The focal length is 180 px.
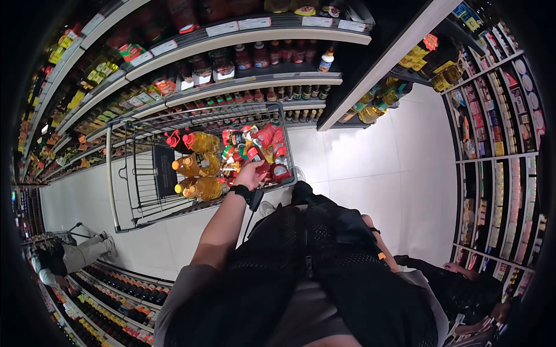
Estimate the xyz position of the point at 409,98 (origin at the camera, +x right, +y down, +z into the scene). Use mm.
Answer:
(1528, -909, 1581)

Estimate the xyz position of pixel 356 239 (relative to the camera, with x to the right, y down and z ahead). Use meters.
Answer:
(0.145, 0.126, 0.306)

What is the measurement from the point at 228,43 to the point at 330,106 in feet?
2.590

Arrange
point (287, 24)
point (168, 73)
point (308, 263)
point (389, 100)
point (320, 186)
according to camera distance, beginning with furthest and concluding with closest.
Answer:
1. point (320, 186)
2. point (389, 100)
3. point (168, 73)
4. point (287, 24)
5. point (308, 263)

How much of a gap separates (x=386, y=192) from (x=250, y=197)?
1.541m

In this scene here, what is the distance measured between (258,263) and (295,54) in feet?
2.666

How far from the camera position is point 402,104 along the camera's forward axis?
1586mm

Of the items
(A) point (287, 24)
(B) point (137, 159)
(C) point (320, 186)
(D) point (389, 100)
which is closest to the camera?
(A) point (287, 24)

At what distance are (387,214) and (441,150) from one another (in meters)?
1.030

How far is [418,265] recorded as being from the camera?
3.814ft

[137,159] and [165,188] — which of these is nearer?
[137,159]

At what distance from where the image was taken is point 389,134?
1578mm

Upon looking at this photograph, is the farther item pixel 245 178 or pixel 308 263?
pixel 245 178

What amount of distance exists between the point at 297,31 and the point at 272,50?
26.4 centimetres

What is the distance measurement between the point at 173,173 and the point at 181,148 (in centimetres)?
14.7

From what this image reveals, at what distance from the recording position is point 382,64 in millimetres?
488

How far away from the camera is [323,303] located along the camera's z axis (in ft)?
0.567

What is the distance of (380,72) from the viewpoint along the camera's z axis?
555 millimetres

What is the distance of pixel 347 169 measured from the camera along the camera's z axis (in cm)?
154.1

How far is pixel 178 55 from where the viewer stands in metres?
0.429

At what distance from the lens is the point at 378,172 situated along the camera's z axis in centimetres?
153.4

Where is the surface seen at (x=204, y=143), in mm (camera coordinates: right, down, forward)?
(-400, -163, 858)
